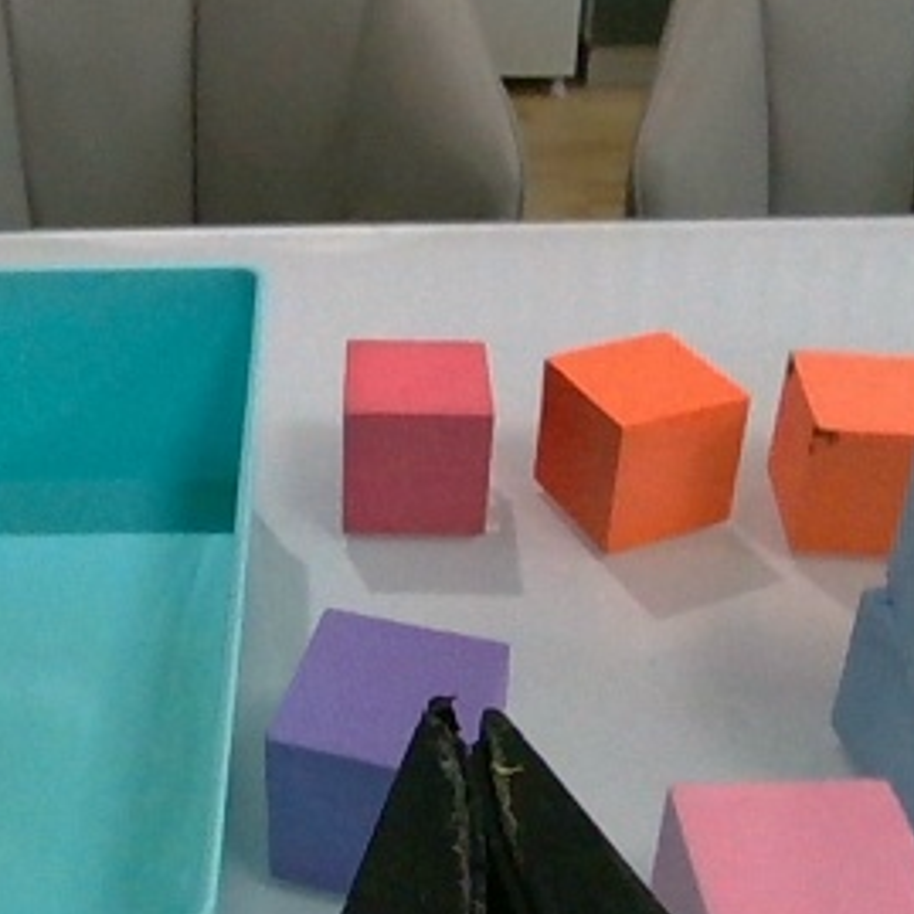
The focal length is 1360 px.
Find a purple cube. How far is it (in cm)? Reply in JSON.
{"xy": [368, 674], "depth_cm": 39.6}
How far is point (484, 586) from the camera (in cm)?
53.0
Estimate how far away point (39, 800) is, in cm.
43.8
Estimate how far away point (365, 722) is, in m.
0.38
